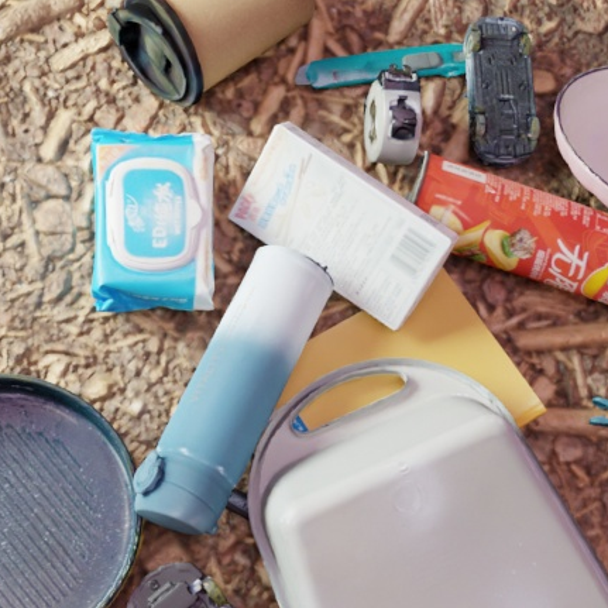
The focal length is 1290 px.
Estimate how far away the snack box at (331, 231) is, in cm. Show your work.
Edge pixels: (254, 164), (430, 284)
True size across the view ≈ 15.9 cm
Size in pixels = √((430 - 254)² + (284 - 164)²) = 213 px
Distance from the camera = focal length × true size / size in pixels = 1290 × 15.9 / 213 = 96.3 cm
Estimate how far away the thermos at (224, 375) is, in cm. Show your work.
Edge pixels: (300, 252), (161, 526)
True size across the view ≈ 21.9 cm
Size in pixels = √((300 - 161)² + (526 - 252)²) = 307 px
Distance from the camera = focal length × true size / size in pixels = 1290 × 21.9 / 307 = 92.0 cm
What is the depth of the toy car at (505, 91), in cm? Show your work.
Edge pixels: (492, 16), (504, 167)
True size across the view ≈ 12.2 cm
Size in pixels = √((504 - 492)² + (167 - 16)²) = 151 px
Distance from the camera = focal length × true size / size in pixels = 1290 × 12.2 / 151 = 104.2 cm
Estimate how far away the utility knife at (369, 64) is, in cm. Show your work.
Edge pixels: (296, 74), (464, 58)
True size across the view ≈ 13.6 cm
Size in pixels = √((464 - 296)² + (74 - 58)²) = 169 px
Distance from the camera = focal length × true size / size in pixels = 1290 × 13.6 / 169 = 103.8 cm
